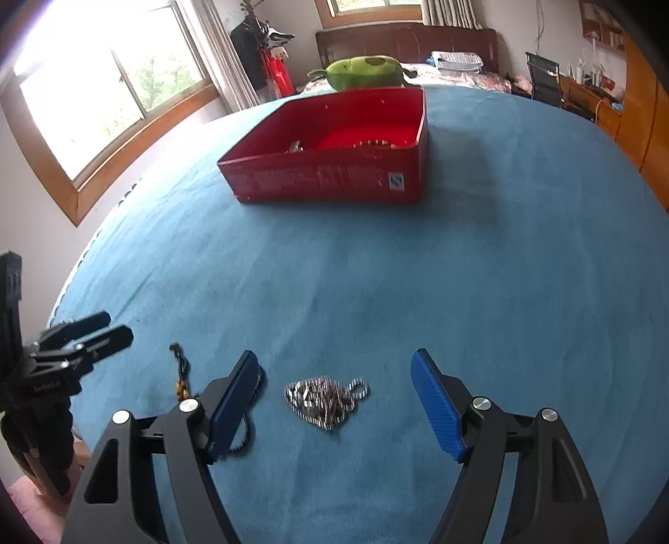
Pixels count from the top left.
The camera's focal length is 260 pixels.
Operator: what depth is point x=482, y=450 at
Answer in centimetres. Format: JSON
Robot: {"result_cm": 5.1}
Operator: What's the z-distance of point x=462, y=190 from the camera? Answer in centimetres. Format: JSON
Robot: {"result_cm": 24.8}
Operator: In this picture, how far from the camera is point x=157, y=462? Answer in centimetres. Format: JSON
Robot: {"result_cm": 15.7}
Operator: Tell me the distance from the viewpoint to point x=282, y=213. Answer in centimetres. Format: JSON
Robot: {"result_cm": 29.1}
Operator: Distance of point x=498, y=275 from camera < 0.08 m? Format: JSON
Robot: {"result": false}
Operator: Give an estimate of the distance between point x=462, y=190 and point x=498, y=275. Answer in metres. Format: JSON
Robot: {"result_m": 0.116}
